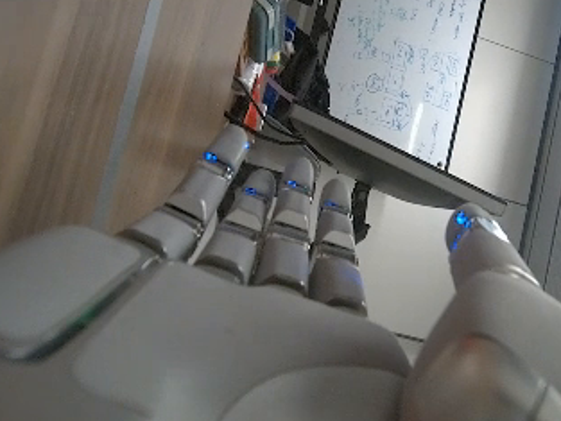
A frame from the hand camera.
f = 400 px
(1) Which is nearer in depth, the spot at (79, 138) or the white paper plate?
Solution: Not visible
(2) Please report the distance between the lens and the spot at (423, 140).
Solution: 197 cm
(3) What's the length of the vector from the spot at (18, 158) to the whiteboard near (407, 58)?
Solution: 203 cm
(4) Let me check the distance from the spot at (147, 38) to the spot at (119, 45).
Solution: 3 cm
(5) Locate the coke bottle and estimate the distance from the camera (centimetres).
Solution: No coke bottle in view
